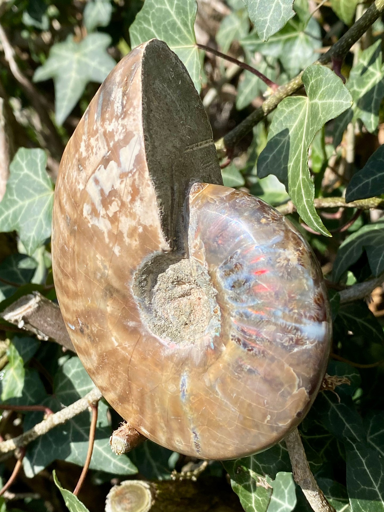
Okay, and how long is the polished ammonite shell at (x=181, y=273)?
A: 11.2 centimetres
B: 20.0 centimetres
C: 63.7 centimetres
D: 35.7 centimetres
A
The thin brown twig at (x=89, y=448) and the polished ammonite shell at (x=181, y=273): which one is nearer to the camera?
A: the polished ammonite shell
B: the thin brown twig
A
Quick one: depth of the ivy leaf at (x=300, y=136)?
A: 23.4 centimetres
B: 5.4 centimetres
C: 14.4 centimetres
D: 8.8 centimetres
A
